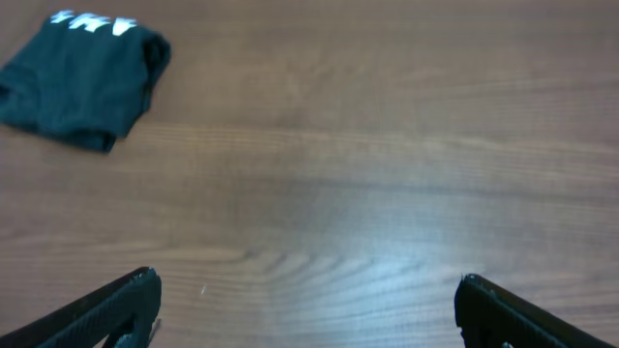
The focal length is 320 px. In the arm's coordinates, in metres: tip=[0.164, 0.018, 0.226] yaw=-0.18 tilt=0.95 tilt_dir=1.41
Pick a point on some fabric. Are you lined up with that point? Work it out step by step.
Fabric: at (78, 80)
Going straight down, the gripper lands at: (314, 325)
Offset right in the image ≈ -0.301 m
Offset up in the image ≈ 0.275 m
Image right, in the arm's axes = (cos(yaw), sin(yaw)) = (cos(-0.18), sin(-0.18)) = (0.984, -0.179)
Image up, in the arm's axes = (-sin(yaw), cos(yaw)) = (0.179, 0.984)
Move = offset right * image right + offset up * image up = -0.301 * (0.984, -0.179) + 0.275 * (0.179, 0.984) = (-0.247, 0.324) m
Target = tip + move = (0.164, 0.018) + (-0.247, 0.324) = (-0.083, 0.342) m
Length of the move = sqrt((-0.247)^2 + 0.324^2) = 0.407 m
Lined up (within 0.02 m)? 0.407 >= 0.02, so no
